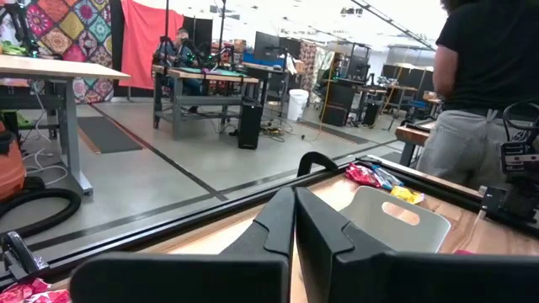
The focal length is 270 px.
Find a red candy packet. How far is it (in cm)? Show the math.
Pixel: (360, 173)
Edge pixels: (346, 170), (377, 180)
Span in the image = √((377 − 346)² + (180 − 170)²) = 33 px
Real span ≈ 8.1 cm
Depth = focal length × real span ÷ span in the image = 270 × 8.1 ÷ 33 = 66.3 cm
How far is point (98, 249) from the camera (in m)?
0.325
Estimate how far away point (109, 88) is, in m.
4.635
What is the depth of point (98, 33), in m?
3.836
